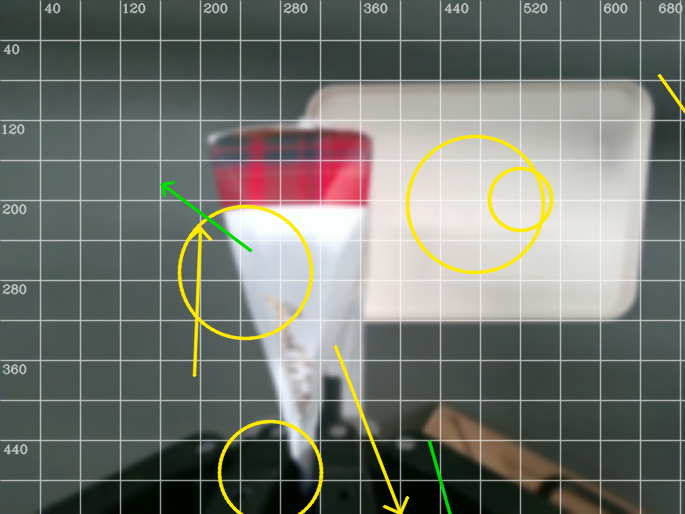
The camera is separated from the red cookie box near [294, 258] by 11.2 centimetres.
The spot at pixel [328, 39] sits 45.2 centimetres from the camera.
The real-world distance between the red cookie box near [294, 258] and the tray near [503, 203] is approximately 41.1 centimetres.
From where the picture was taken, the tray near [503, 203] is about 46.9 centimetres away.
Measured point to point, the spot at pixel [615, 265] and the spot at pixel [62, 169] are 65.3 centimetres apart.
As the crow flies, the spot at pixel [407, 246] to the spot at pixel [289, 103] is 20.9 centimetres.
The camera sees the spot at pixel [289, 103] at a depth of 46.3 centimetres.
